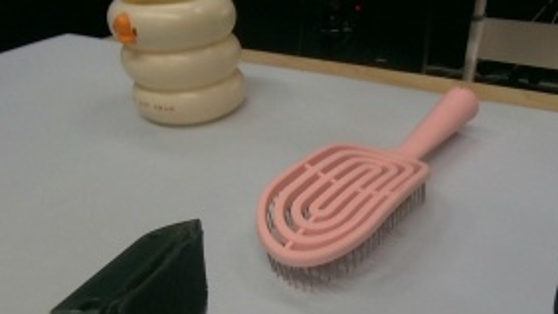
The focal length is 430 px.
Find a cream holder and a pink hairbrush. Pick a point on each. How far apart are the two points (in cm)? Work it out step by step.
Cream holder: at (171, 20), depth ≈ 32.6 cm
Pink hairbrush: at (339, 198), depth ≈ 23.6 cm
Offset across the image ≈ 19.0 cm
Depth offset = 32.6 - 23.6 = 9.0 cm
Distance = sqrt(offset across the image^2 + depth offset^2) = sqrt(19.0^2 + 9.0^2) = 21.0 cm
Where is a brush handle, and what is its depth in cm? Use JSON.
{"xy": [454, 111], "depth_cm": 32.6}
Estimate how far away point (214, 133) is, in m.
0.372
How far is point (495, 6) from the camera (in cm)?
160.0
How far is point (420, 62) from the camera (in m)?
1.717
